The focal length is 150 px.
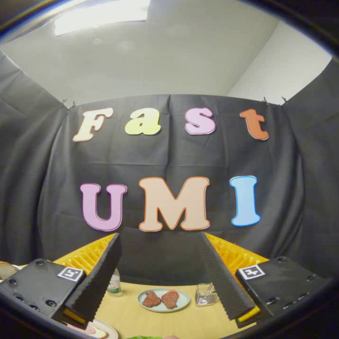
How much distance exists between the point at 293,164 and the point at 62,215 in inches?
52.68

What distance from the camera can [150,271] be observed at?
0.601m

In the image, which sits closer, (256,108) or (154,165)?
(154,165)

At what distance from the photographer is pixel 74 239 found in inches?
25.33

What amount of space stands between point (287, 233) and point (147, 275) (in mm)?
756

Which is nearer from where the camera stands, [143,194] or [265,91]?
[143,194]

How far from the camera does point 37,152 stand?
72.8 centimetres

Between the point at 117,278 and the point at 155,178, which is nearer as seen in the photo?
the point at 117,278

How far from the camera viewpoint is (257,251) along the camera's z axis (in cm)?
55.0

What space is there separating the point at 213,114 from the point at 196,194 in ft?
1.774

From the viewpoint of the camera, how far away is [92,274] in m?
0.061

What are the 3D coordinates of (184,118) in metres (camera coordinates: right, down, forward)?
(0.087, -0.324, 0.818)

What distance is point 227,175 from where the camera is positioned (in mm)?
695

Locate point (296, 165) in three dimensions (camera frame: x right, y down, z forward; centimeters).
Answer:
(70.7, -3.8, 64.2)

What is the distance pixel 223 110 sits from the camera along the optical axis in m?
0.835

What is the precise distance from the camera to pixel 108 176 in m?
0.744

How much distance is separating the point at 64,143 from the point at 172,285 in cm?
116.6
